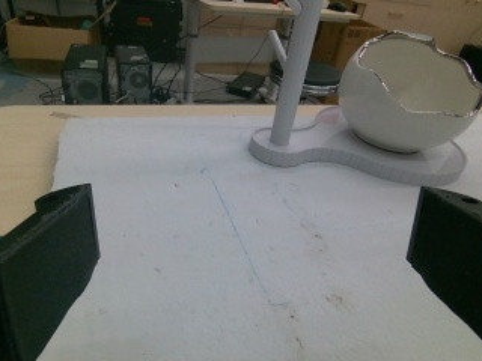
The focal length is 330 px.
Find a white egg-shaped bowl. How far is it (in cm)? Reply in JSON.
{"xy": [411, 91], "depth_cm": 38.5}
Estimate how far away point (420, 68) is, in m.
0.369
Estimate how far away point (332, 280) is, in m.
0.219
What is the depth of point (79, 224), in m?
0.081
